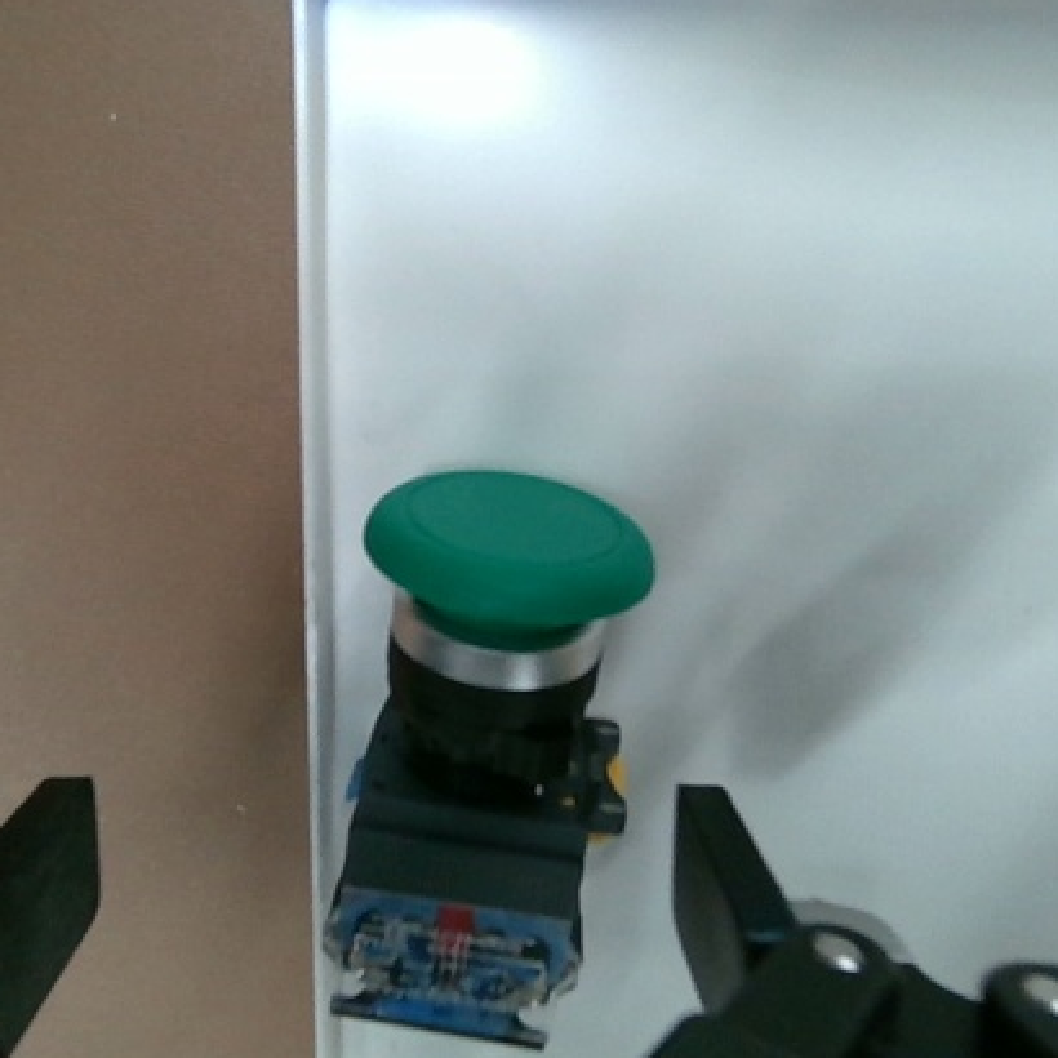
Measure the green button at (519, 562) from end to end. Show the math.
Actual size ≈ 5.0 cm
Endpoints: (364, 531), (648, 588)
Apparent size = √((648 - 364)² + (588 - 531)²) = 290 px
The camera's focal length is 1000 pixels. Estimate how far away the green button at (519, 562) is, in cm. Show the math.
Distance from the camera = focal length × actual size / apparent size = 1000 × 5.0 / 290 = 17.2 cm
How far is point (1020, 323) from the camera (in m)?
0.20
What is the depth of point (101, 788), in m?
0.27
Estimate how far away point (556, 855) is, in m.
0.16
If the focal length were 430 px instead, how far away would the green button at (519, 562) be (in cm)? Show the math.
Distance from the camera = focal length × actual size / apparent size = 430 × 5.0 / 290 = 7.4 cm
